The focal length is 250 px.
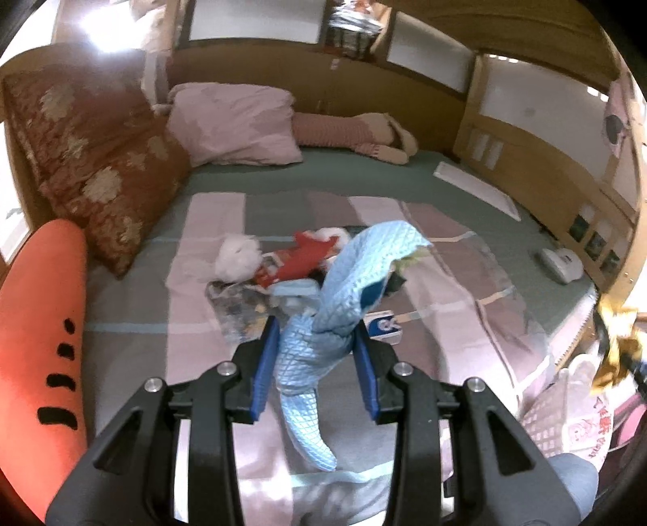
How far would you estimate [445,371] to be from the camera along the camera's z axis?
0.960 feet

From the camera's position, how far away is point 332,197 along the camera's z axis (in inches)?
25.36

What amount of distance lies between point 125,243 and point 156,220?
0.113 meters

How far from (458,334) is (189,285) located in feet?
1.451

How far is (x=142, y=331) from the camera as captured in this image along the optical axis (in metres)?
0.273

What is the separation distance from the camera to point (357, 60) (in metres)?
1.075

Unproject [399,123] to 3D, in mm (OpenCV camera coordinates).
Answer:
(536, -868, 1324)

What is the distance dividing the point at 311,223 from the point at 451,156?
1510 mm

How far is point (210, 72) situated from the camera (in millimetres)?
900

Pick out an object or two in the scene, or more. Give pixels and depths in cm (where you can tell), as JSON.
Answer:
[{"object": "bed", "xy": [465, 194], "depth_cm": 92.1}, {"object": "small white box", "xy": [382, 326], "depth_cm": 32.9}, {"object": "orange pillow", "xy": [39, 324]}, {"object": "brown patterned cushion", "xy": [93, 170]}, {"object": "clear plastic bag", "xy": [239, 312]}, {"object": "crumpled blue cloth", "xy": [344, 300], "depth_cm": 10.2}]

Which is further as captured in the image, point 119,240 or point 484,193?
point 484,193

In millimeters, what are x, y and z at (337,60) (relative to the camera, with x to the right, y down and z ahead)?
(124, -1086, 1019)

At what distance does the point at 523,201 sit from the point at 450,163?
1.750 ft

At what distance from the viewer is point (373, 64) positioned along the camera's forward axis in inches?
42.36

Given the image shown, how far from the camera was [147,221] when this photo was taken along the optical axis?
0.389 meters

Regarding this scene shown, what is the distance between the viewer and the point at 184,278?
1.157 ft

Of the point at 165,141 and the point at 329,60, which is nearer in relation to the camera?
the point at 165,141

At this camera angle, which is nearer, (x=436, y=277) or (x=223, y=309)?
(x=223, y=309)
